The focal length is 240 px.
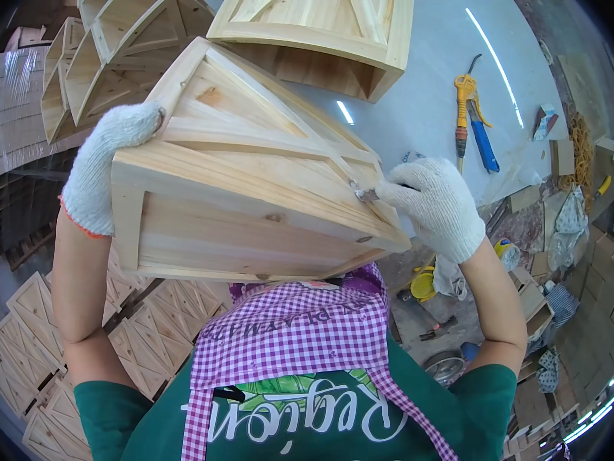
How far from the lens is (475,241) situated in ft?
0.746

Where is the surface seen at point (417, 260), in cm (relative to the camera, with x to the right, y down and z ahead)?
(28.2, 7.5, 54.8)

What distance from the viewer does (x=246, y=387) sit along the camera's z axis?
6.90 inches

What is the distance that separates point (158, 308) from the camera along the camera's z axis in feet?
3.357

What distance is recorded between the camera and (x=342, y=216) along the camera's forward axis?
0.759ft

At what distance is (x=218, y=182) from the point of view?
14.3 cm

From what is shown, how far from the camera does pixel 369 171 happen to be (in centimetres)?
36.1

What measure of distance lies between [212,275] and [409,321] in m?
0.593

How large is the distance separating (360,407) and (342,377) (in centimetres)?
3.5

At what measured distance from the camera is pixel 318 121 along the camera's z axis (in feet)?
1.059

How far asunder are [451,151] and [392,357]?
0.426m

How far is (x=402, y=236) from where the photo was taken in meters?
0.333

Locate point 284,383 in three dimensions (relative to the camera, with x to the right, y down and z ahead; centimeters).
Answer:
(-2.0, 13.9, 18.3)

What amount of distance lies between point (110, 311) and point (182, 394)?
1008 mm

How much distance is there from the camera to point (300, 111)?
29.9cm

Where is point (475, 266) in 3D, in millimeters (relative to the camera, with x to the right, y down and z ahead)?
(209, 42, 234)
